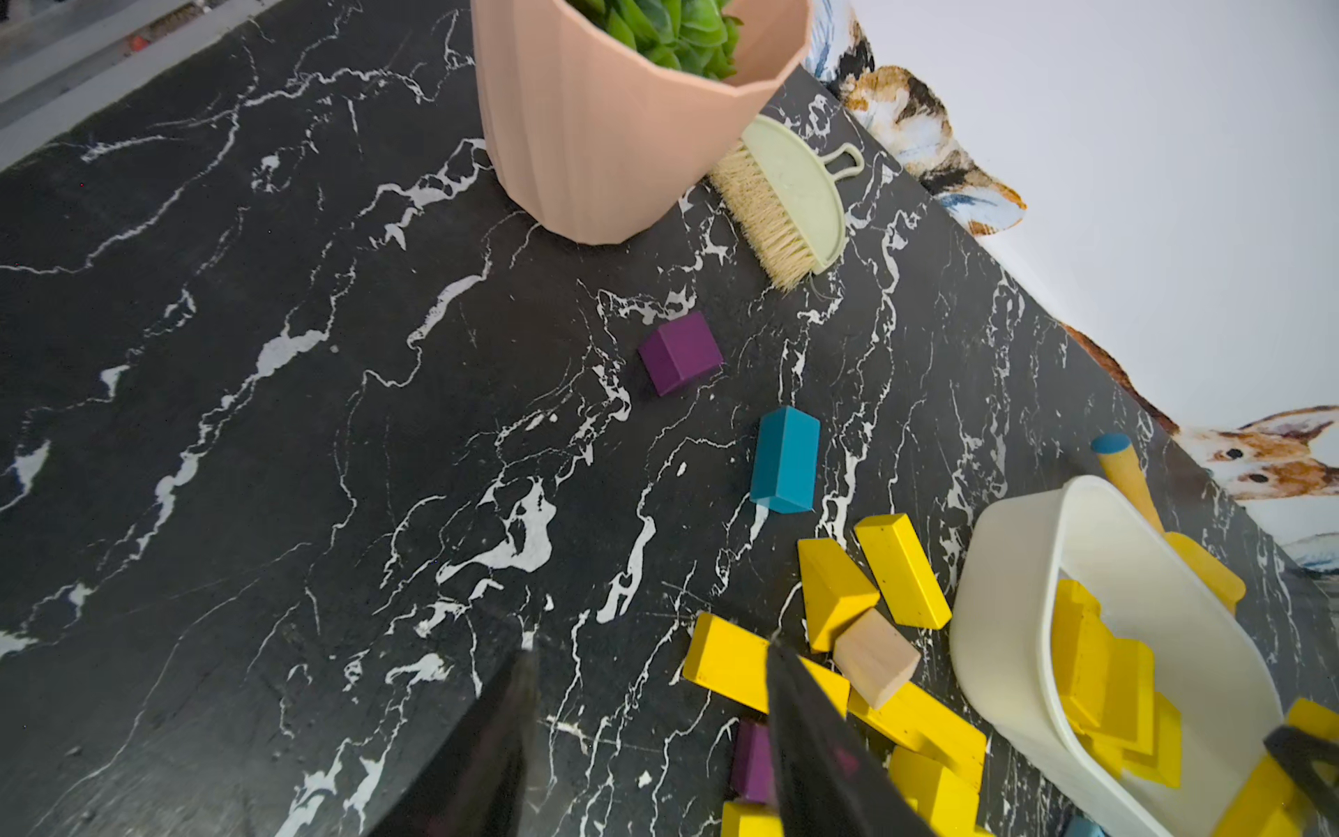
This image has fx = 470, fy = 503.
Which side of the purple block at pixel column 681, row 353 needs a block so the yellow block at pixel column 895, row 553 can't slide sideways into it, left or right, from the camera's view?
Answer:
right
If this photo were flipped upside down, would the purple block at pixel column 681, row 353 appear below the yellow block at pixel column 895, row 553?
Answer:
yes
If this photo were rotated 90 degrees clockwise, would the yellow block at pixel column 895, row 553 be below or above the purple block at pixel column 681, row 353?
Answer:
below
